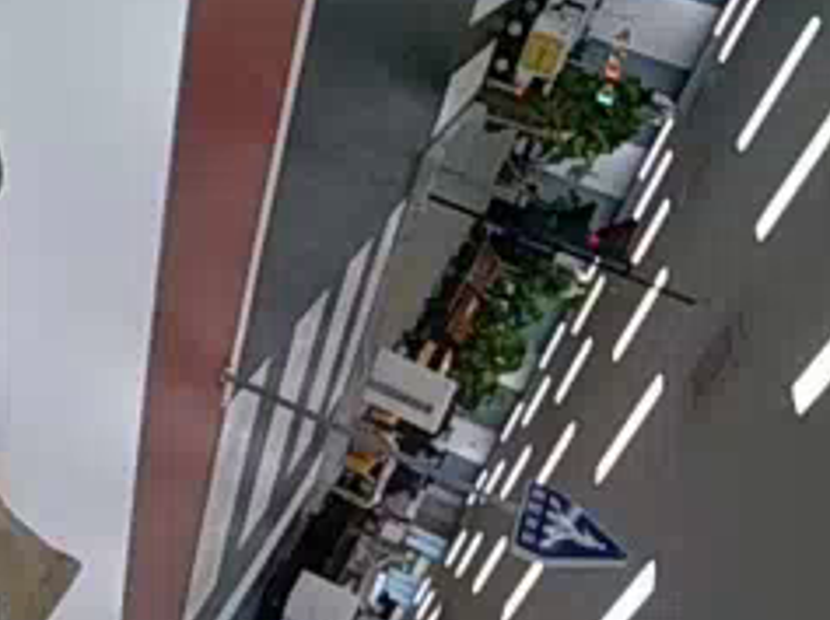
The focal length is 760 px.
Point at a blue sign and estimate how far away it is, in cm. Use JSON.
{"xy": [565, 541], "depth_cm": 326.6}
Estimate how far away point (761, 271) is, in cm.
547.7
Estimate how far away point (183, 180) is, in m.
2.590
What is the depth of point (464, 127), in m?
7.508
